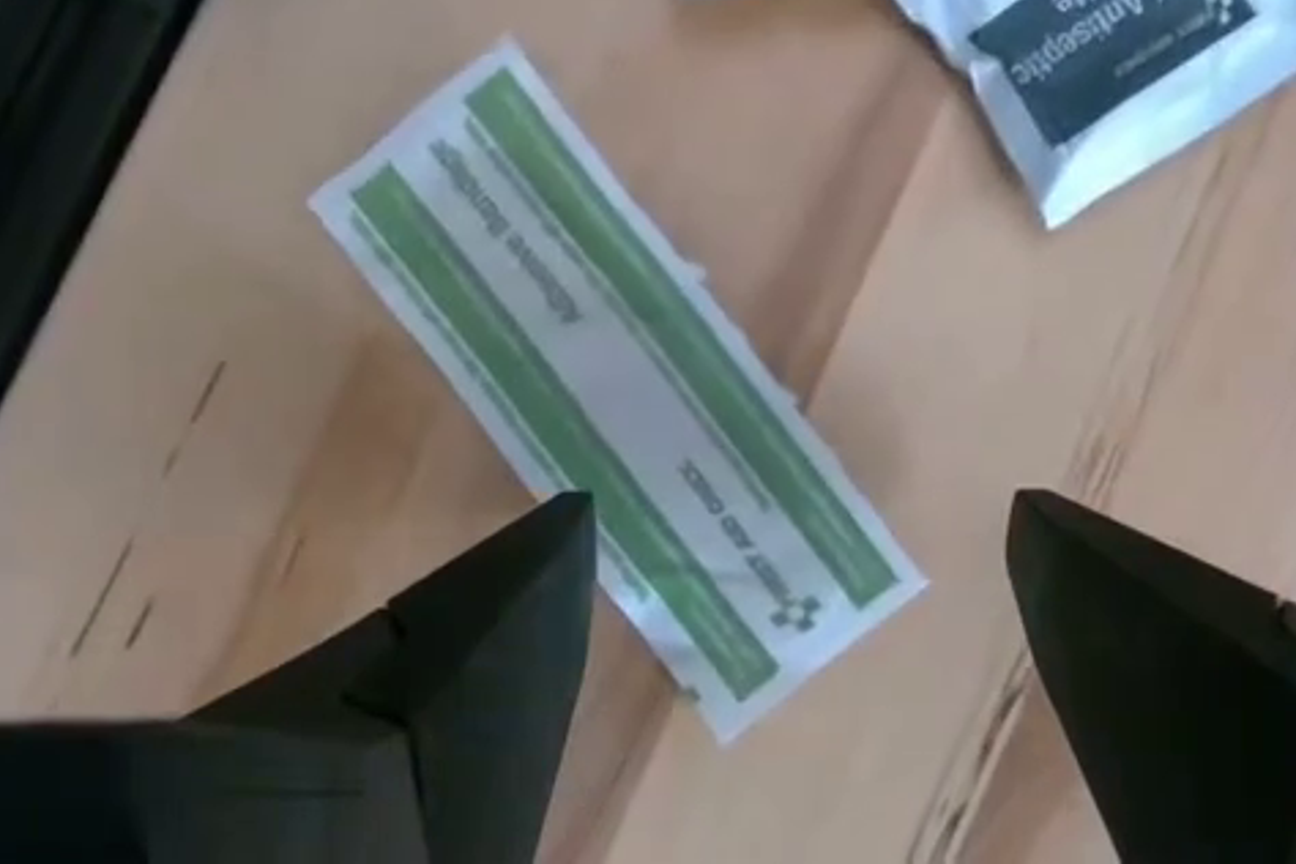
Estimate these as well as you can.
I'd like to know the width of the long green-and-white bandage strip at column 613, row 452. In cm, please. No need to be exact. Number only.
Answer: 3
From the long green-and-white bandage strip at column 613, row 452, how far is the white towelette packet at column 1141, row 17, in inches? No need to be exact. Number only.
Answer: 4
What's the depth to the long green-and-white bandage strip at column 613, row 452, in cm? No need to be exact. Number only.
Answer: 11
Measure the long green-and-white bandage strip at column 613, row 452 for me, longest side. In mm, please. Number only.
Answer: 89
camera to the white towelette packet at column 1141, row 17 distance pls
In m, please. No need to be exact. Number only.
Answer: 0.12
